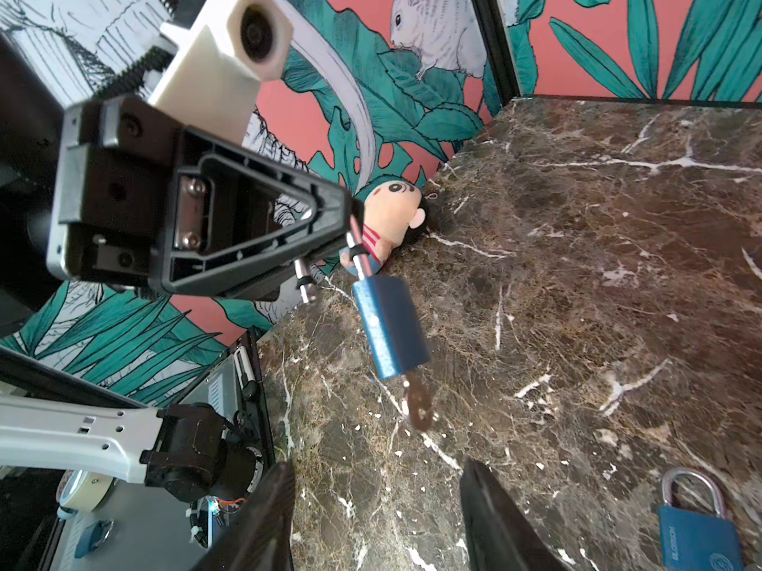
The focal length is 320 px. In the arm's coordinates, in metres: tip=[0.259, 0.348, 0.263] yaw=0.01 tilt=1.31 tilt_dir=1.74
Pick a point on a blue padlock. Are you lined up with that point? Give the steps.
Blue padlock: at (698, 538)
Where the gripper would land if it went straight down: below the image
Gap right in the image ≈ 0.106 m
Gap up in the image ≈ 0.011 m
Image right, in the arm's axes = (cos(yaw), sin(yaw)) = (cos(0.01), sin(0.01)) = (1.000, 0.010)
Image up, in the arm's axes = (-sin(yaw), cos(yaw)) = (-0.010, 1.000)
Move = gap right · image right + gap up · image up = 0.106 · (1.000, 0.010) + 0.011 · (-0.010, 1.000) = (0.106, 0.012) m
Goal = tip + move = (0.259, 0.348) + (0.106, 0.012) = (0.365, 0.360) m
Length of the move = √(0.106² + 0.012²) = 0.107 m
Lined up (within 0.02 m)? 0.107 ≥ 0.02, so no
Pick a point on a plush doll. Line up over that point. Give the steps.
Plush doll: at (396, 216)
Where the gripper would land if it went straight down: below the image
Gap right in the image ≈ -0.051 m
Gap up in the image ≈ 0.416 m
Image right, in the arm's axes = (cos(yaw), sin(yaw)) = (cos(0.01), sin(0.01)) = (1.000, 0.010)
Image up, in the arm's axes = (-sin(yaw), cos(yaw)) = (-0.010, 1.000)
Move = gap right · image right + gap up · image up = -0.051 · (1.000, 0.010) + 0.416 · (-0.010, 1.000) = (-0.055, 0.415) m
Goal = tip + move = (0.259, 0.348) + (-0.055, 0.415) = (0.204, 0.763) m
Length of the move = √((-0.055)² + 0.415²) = 0.419 m
Lined up before moving (within 0.02 m)? 0.419 ≥ 0.02, so no
